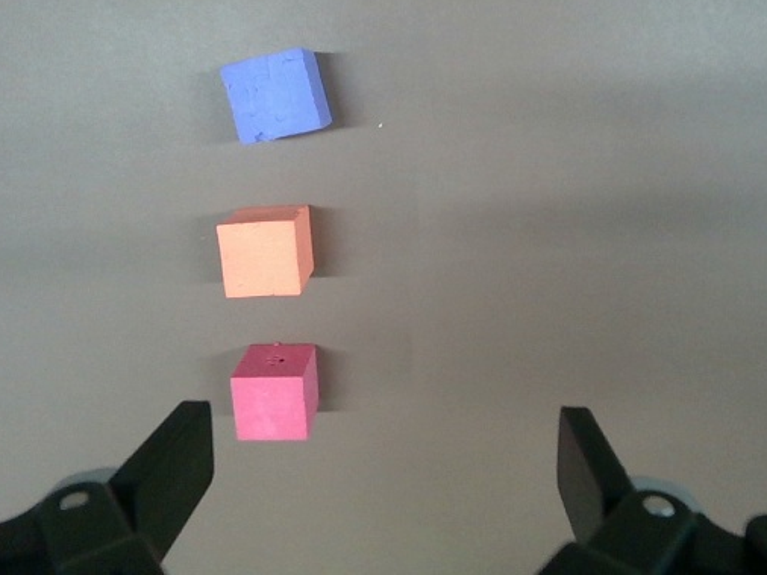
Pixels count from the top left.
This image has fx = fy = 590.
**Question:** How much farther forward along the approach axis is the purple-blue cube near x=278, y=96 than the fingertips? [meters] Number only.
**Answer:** 0.275

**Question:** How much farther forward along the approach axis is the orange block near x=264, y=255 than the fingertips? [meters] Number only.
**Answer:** 0.287

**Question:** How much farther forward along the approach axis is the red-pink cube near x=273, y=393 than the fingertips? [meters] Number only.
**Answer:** 0.310

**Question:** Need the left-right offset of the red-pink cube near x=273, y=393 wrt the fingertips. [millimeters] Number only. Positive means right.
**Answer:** -114

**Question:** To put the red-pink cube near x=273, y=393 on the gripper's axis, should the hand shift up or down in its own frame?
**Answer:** down

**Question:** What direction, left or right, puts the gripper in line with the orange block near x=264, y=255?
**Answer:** left

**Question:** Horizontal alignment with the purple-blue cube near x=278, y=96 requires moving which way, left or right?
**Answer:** left

